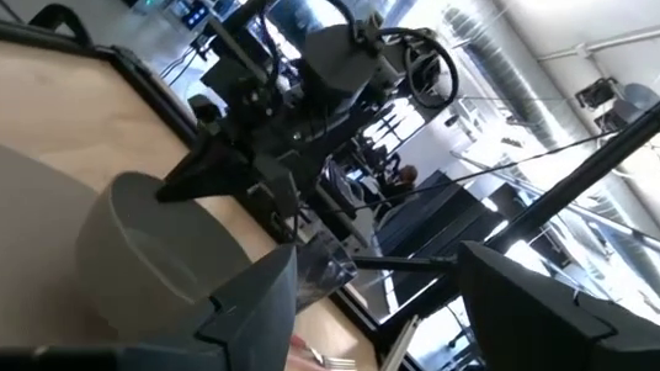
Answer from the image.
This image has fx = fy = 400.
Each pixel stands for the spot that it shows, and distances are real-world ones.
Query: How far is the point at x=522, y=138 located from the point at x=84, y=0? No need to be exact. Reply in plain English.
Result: Roughly 4.7 m.
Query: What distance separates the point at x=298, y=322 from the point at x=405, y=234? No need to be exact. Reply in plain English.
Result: 4.8 m
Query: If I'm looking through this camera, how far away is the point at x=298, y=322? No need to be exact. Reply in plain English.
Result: Approximately 0.6 m.
